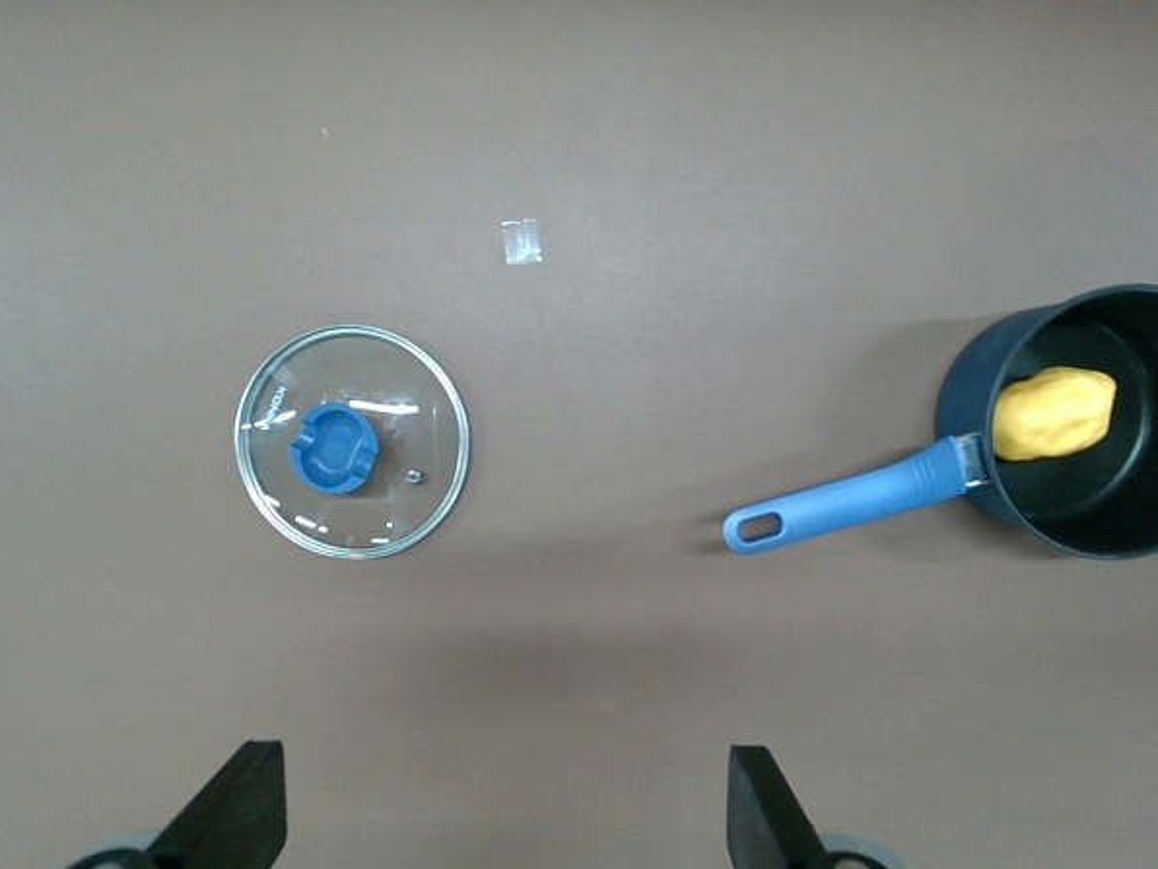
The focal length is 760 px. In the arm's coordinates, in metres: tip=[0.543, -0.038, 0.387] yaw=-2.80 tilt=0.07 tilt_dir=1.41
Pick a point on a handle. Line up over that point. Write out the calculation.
Handle: pixel (929, 477)
Where the gripper would land: (562, 479)
Gap right in the picture ≈ 0.233 m
Gap up in the picture ≈ 0.011 m
Picture right, in the arm's axes = (cos(yaw), sin(yaw)) = (cos(-2.80), sin(-2.80)) = (-0.942, -0.335)
Picture up, in the arm's axes = (-sin(yaw), cos(yaw)) = (0.335, -0.942)
Move = gap right · picture right + gap up · picture up = 0.233 · (-0.942, -0.335) + 0.011 · (0.335, -0.942) = (-0.216, -0.088) m
New position = tip + move = (0.543, -0.038) + (-0.216, -0.088) = (0.327, -0.126) m
Distance to move = √((-0.216)² + (-0.088)²) = 0.233 m
Lined up already (within 0.02 m)? 0.233 ≥ 0.02, so no
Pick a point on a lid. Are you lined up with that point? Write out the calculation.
Lid: pixel (350, 438)
Where the gripper would land: (562, 479)
Gap right in the picture ≈ -0.143 m
Gap up in the picture ≈ 0.038 m
Picture right, in the arm's axes = (cos(yaw), sin(yaw)) = (cos(-2.80), sin(-2.80)) = (-0.942, -0.335)
Picture up, in the arm's axes = (-sin(yaw), cos(yaw)) = (0.335, -0.942)
Move = gap right · picture right + gap up · picture up = -0.143 · (-0.942, -0.335) + 0.038 · (0.335, -0.942) = (0.147, 0.012) m
New position = tip + move = (0.543, -0.038) + (0.147, 0.012) = (0.690, -0.026) m
Distance to move = √(0.147² + 0.012²) = 0.147 m
Lined up (within 0.02 m)? 0.147 ≥ 0.02, so no
